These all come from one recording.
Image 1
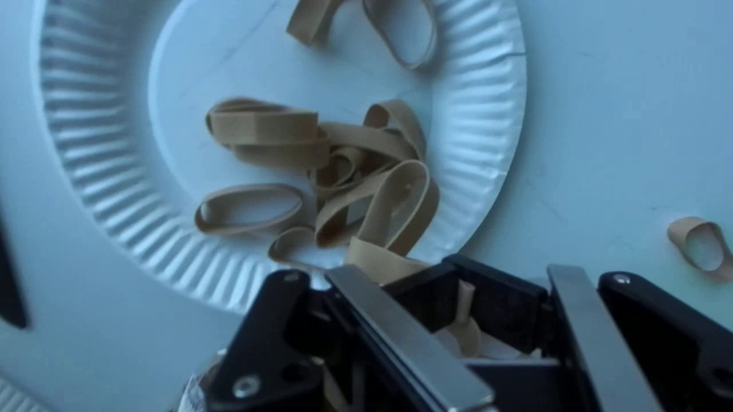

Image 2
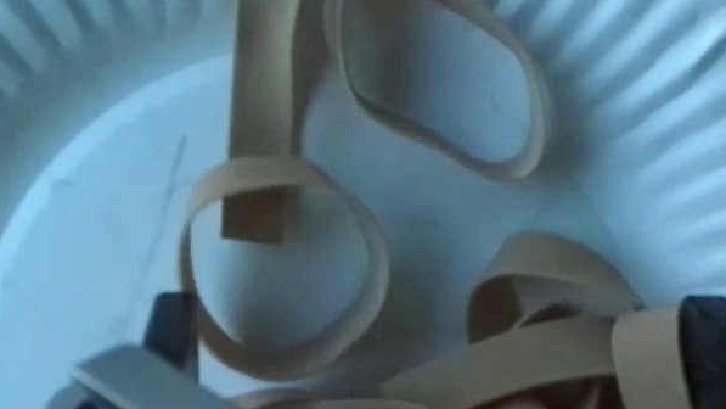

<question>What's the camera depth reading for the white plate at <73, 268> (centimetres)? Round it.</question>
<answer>18 centimetres</answer>
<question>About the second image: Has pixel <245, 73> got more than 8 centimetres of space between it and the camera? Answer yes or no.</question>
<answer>yes</answer>
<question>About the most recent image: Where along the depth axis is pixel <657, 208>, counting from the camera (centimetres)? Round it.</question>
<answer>19 centimetres</answer>
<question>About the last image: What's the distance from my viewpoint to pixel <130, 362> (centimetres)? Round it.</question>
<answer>12 centimetres</answer>
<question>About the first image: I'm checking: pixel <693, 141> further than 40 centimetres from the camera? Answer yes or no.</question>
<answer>no</answer>
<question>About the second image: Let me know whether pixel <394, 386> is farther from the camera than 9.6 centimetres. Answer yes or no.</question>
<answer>yes</answer>
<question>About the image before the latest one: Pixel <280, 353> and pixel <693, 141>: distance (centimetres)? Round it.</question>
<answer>26 centimetres</answer>
